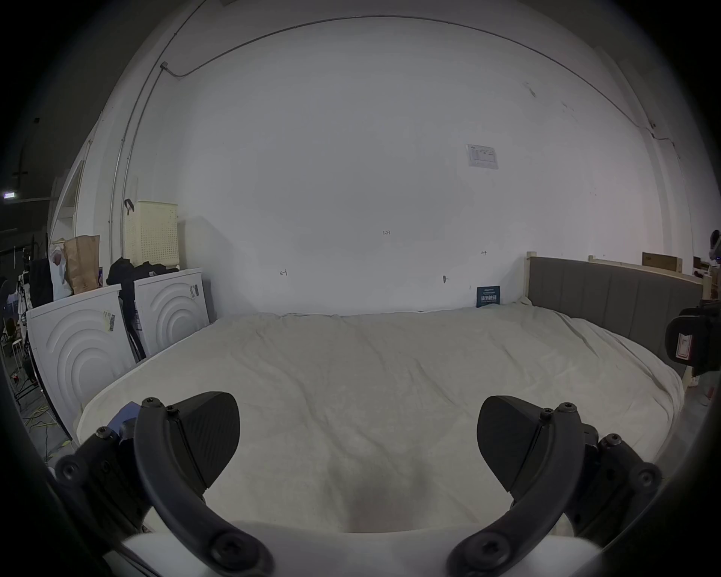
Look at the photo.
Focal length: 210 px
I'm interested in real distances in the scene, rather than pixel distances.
distance from the point at 428,337 to the point at 476,310 is roughly 50.4cm
Going straight from the point at 493,364 to the point at 190,340 covers 125.3cm.
The estimated depth of the point at 541,211 from the camera is 108.4cm.
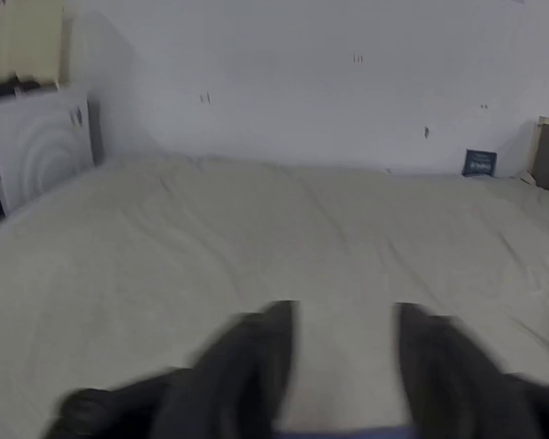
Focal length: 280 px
distance from the point at 348,424 to the point at 344,105 is roughly 109.0cm
Going straight from the point at 167,132 to the point at 179,203 covers 64.3cm.
The estimated depth of the point at 314,256 from the camera is 57.2cm.
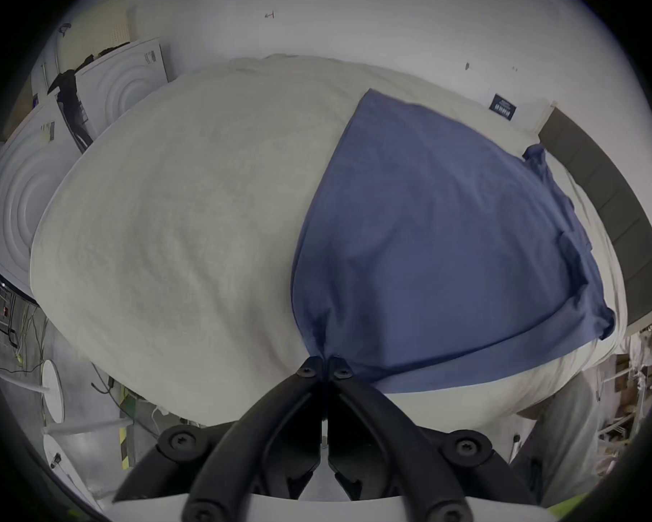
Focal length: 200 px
distance from the point at 202,166 to the point at 239,309 is roughly 18.0cm
Going straight from the point at 149,308 to the point at 500,240 covers 36.0cm.
The estimated depth of the point at 202,166 from the camera is 19.7cm.
